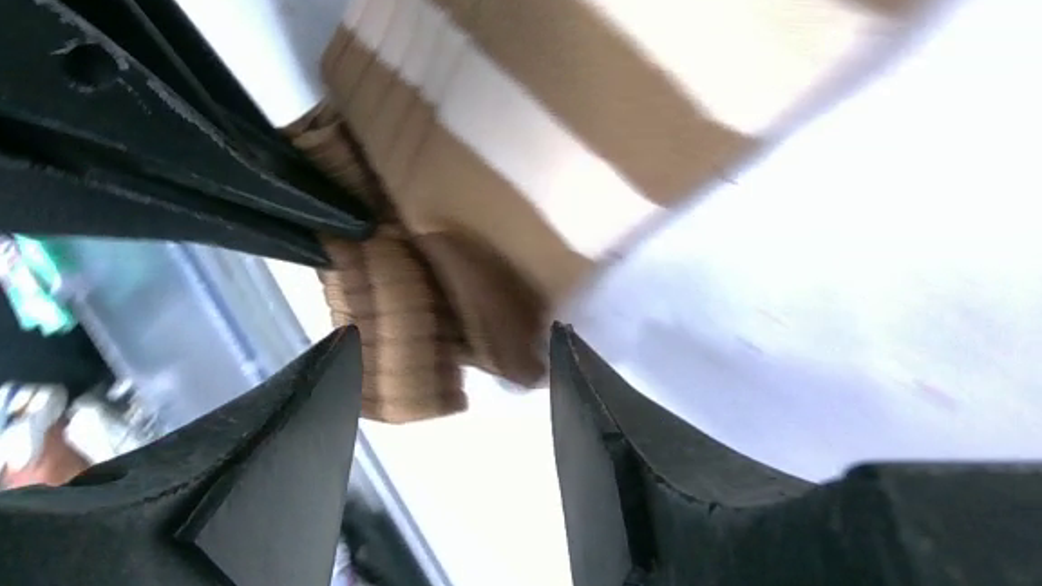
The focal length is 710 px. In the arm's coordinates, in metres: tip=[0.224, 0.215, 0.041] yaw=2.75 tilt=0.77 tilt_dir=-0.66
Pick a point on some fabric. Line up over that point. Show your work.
Fabric: at (594, 9)
Spot straight below the gripper: (536, 280)
Gap right in the image ~ 0.009 m
Gap up in the image ~ 0.067 m
Image right, in the arm's axes = (cos(yaw), sin(yaw)) = (cos(2.75), sin(2.75)) = (-0.924, 0.382)
Image up, in the arm's axes = (-sin(yaw), cos(yaw)) = (-0.382, -0.924)
Move = gap right * image right + gap up * image up = 0.009 * (-0.924, 0.382) + 0.067 * (-0.382, -0.924) = (-0.034, -0.058) m
Goal = tip + move = (0.224, 0.215) + (-0.034, -0.058) = (0.190, 0.157) m
Length of the move = sqrt((-0.034)**2 + (-0.058)**2) = 0.067 m
Lined up before the move (within 0.02 m)? 0.067 >= 0.02, so no
